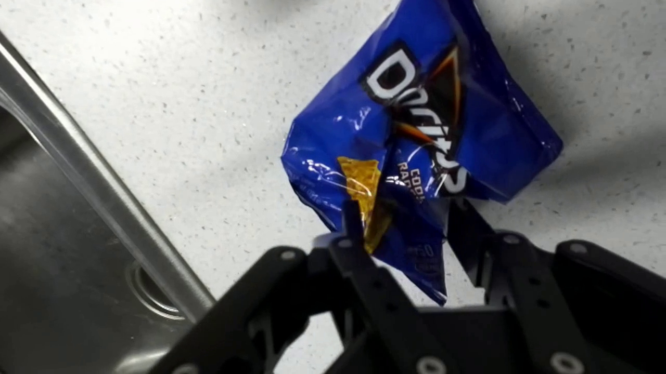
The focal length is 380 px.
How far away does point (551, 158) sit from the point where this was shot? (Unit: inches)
6.4

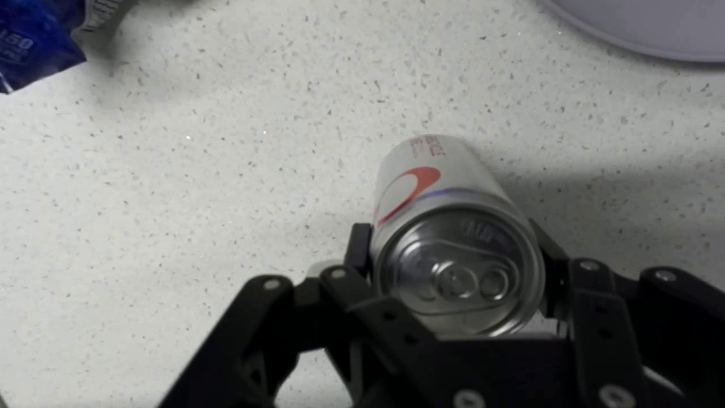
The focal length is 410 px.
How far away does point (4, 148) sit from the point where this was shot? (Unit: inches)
10.1

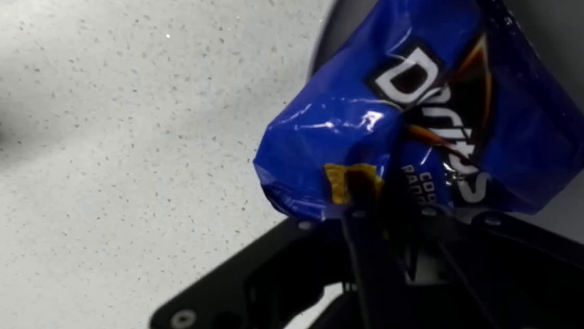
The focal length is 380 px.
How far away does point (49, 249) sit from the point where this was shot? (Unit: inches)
12.2

